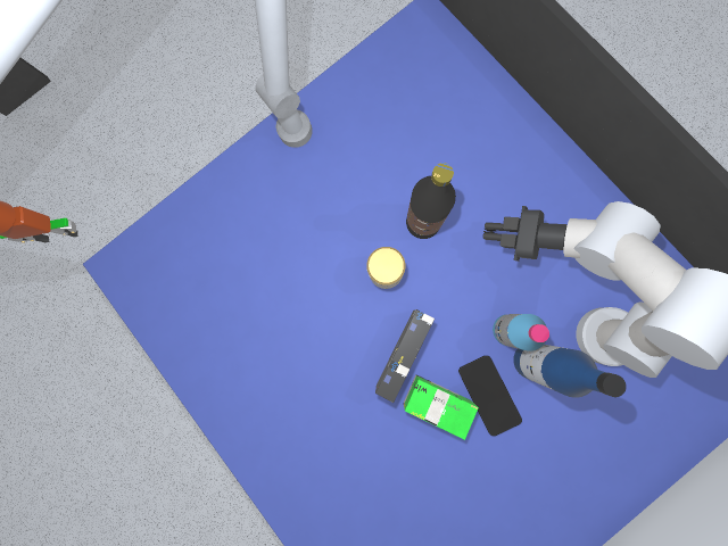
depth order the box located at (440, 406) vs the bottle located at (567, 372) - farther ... the box
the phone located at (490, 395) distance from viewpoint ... 81.7 centimetres
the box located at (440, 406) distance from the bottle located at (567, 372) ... 24.3 centimetres
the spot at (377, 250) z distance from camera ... 76.0 centimetres
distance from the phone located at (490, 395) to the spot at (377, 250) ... 38.0 centimetres
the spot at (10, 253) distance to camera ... 177.8 centimetres
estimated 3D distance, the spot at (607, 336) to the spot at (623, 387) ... 25.3 centimetres
